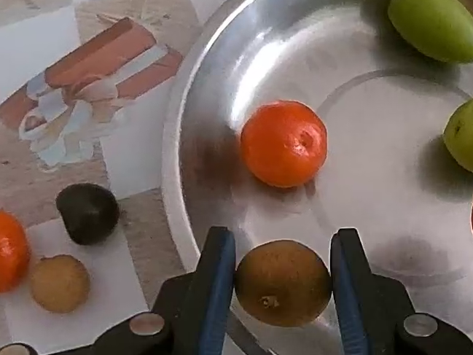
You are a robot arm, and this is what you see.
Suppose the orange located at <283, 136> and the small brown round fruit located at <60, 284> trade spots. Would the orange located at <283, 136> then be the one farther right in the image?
no

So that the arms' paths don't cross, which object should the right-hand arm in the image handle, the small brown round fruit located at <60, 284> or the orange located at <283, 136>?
the orange

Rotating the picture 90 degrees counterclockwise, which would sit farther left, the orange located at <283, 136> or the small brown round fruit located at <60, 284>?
the orange

